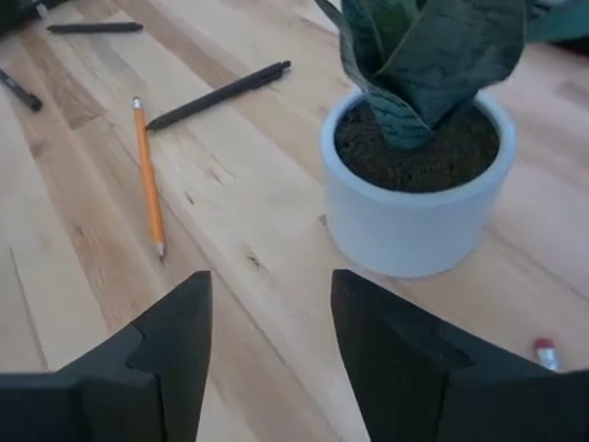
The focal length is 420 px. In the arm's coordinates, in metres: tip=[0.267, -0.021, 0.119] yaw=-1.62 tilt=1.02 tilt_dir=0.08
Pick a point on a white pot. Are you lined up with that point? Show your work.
White pot: pixel (411, 199)
Where the gripper would land if lowered vertically: (308, 406)
Gap right in the image ≈ 0.060 m
Gap up in the image ≈ 0.071 m
Image right, in the arm's axes = (cos(yaw), sin(yaw)) = (cos(-1.62), sin(-1.62)) = (-0.049, -0.999)
Image up, in the arm's axes = (-sin(yaw), cos(yaw)) = (0.999, -0.049)
Move = gap right × image right + gap up × image up = 0.060 × (-0.049, -0.999) + 0.071 × (0.999, -0.049) = (0.068, -0.063) m
Target = tip + move = (0.267, -0.021) + (0.068, -0.063) = (0.335, -0.084) m
Length of the move = √(0.068² + (-0.063)²) = 0.093 m
Lined up (within 0.02 m)? 0.093 ≥ 0.02, so no
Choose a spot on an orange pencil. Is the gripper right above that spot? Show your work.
Orange pencil: pixel (146, 172)
Where the gripper would land if lowered vertically: (308, 406)
Gap right in the image ≈ -0.114 m
Gap up in the image ≈ 0.183 m
Image right, in the arm's axes = (cos(yaw), sin(yaw)) = (cos(-1.62), sin(-1.62)) = (-0.049, -0.999)
Image up, in the arm's axes = (-sin(yaw), cos(yaw)) = (0.999, -0.049)
Move = gap right × image right + gap up × image up = -0.114 × (-0.049, -0.999) + 0.183 × (0.999, -0.049) = (0.188, 0.105) m
Target = tip + move = (0.267, -0.021) + (0.188, 0.105) = (0.455, 0.084) m
Length of the move = √(0.188² + 0.105²) = 0.215 m
Lined up (within 0.02 m)? 0.215 ≥ 0.02, so no
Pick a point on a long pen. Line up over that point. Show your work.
Long pen: pixel (219, 94)
Where the gripper would land if lowered vertically: (308, 406)
Gap right in the image ≈ -0.054 m
Gap up in the image ≈ 0.265 m
Image right, in the arm's axes = (cos(yaw), sin(yaw)) = (cos(-1.62), sin(-1.62)) = (-0.049, -0.999)
Image up, in the arm's axes = (-sin(yaw), cos(yaw)) = (0.999, -0.049)
Move = gap right × image right + gap up × image up = -0.054 × (-0.049, -0.999) + 0.265 × (0.999, -0.049) = (0.267, 0.041) m
Target = tip + move = (0.267, -0.021) + (0.267, 0.041) = (0.534, 0.020) m
Length of the move = √(0.267² + 0.041²) = 0.270 m
Already lined up (within 0.02 m)? 0.270 ≥ 0.02, so no
